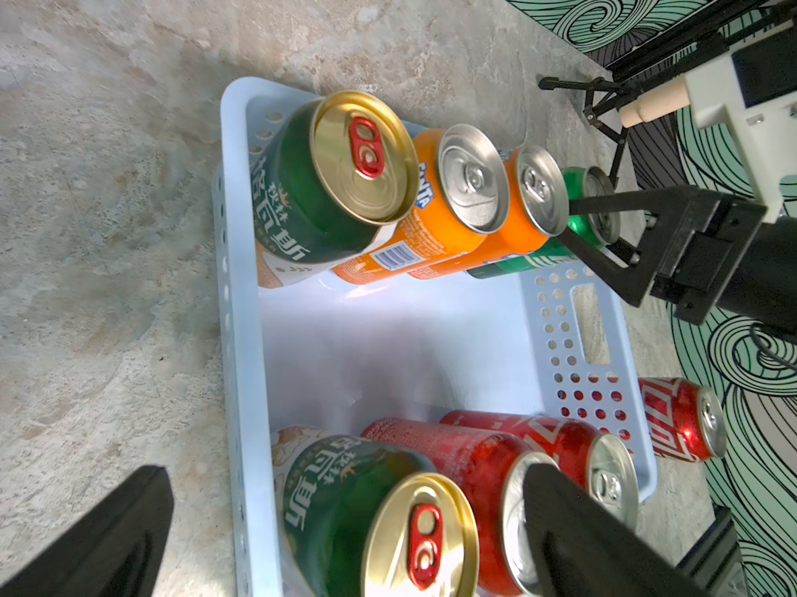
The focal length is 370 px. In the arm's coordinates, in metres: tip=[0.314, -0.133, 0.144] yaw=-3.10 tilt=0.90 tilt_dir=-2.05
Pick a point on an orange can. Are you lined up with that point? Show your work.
Orange can: at (460, 208)
Going straight down, the gripper lands at: (268, 452)
Offset right in the image ≈ 0.079 m
Offset up in the image ≈ 0.100 m
Image right, in the arm's axes = (cos(yaw), sin(yaw)) = (cos(-3.10), sin(-3.10)) = (-0.999, -0.042)
Image up, in the arm's axes = (-sin(yaw), cos(yaw)) = (0.042, -0.999)
Move = offset right × image right + offset up × image up = 0.079 × (-0.999, -0.042) + 0.100 × (0.042, -0.999) = (-0.075, -0.103) m
New position = tip + move = (0.314, -0.133) + (-0.075, -0.103) = (0.239, -0.236) m
Length of the move = √((-0.075)² + (-0.103)²) = 0.127 m
Lined up (within 0.02 m)? 0.127 ≥ 0.02, so no
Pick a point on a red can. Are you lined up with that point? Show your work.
Red can: at (684, 412)
Going straight down, the gripper lands at: (268, 452)
Offset right in the image ≈ 0.352 m
Offset up in the image ≈ 0.001 m
Image right, in the arm's axes = (cos(yaw), sin(yaw)) = (cos(-3.10), sin(-3.10)) = (-0.999, -0.042)
Image up, in the arm's axes = (-sin(yaw), cos(yaw)) = (0.042, -0.999)
Move = offset right × image right + offset up × image up = 0.352 × (-0.999, -0.042) + 0.001 × (0.042, -0.999) = (-0.352, -0.016) m
New position = tip + move = (0.314, -0.133) + (-0.352, -0.016) = (-0.038, -0.149) m
Length of the move = √((-0.352)² + (-0.016)²) = 0.352 m
Lined up (within 0.02 m)? 0.352 ≥ 0.02, so no
